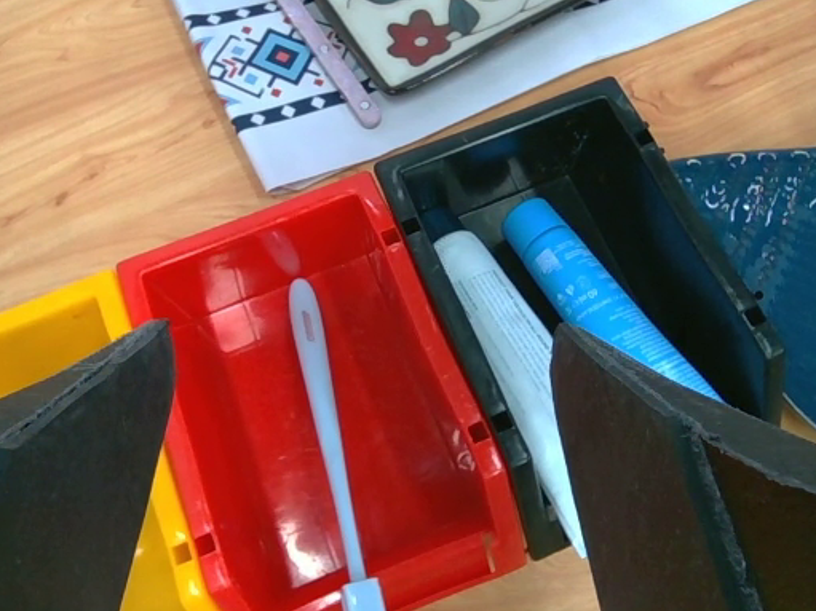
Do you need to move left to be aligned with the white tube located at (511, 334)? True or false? False.
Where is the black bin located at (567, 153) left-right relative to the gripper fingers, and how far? 10.2 centimetres right.
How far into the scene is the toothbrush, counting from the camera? 26.2 centimetres.
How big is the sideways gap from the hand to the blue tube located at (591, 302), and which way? 10.4 centimetres right.
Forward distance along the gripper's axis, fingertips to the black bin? 18.1 centimetres.
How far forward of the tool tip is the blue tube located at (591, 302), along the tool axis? 10.2 centimetres.
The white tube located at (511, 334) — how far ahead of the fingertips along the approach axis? 8.9 centimetres.
